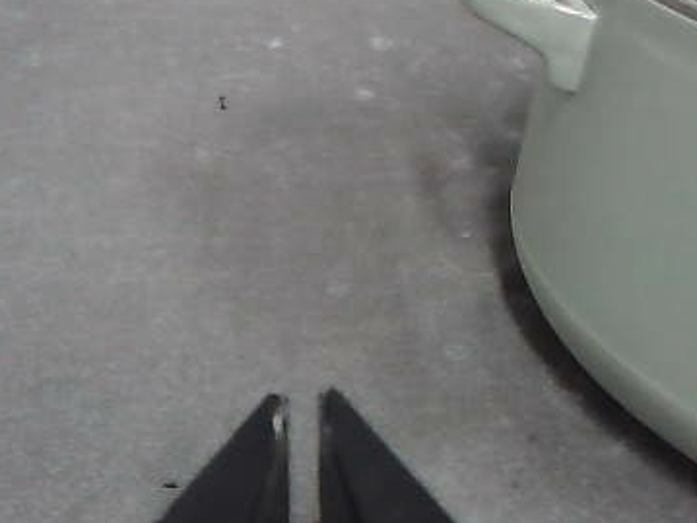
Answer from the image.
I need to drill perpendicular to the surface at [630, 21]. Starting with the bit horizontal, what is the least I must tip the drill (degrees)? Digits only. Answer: 6
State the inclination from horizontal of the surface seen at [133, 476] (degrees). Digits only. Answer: 0
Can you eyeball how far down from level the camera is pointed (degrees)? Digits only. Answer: 36
